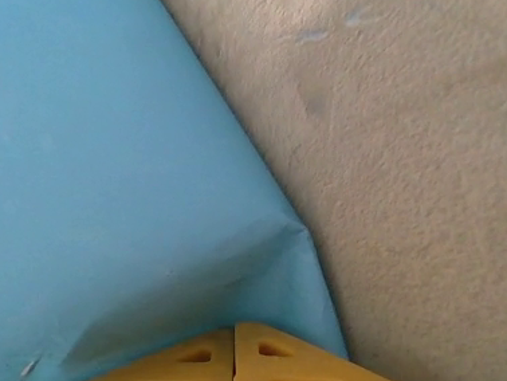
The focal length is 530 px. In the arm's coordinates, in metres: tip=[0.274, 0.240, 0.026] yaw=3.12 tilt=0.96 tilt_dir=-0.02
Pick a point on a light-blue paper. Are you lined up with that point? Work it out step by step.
Light-blue paper: at (43, 201)
Spot straight below the gripper: (239, 352)
Offset right in the picture ≈ -0.008 m
Offset up in the picture ≈ 0.036 m
Picture right, in the arm's axes = (cos(yaw), sin(yaw)) = (cos(3.12), sin(3.12)) = (-1.000, 0.022)
Picture up, in the arm's axes = (-sin(yaw), cos(yaw)) = (-0.022, -1.000)
Move = offset right · picture right + offset up · picture up = -0.008 · (-1.000, 0.022) + 0.036 · (-0.022, -1.000) = (0.007, -0.036) m
New position = tip + move = (0.274, 0.240) + (0.007, -0.036) = (0.281, 0.204) m
Length of the move = √(0.007² + (-0.036)²) = 0.037 m
Lined up (within 0.02 m)? 0.037 ≥ 0.02, so no
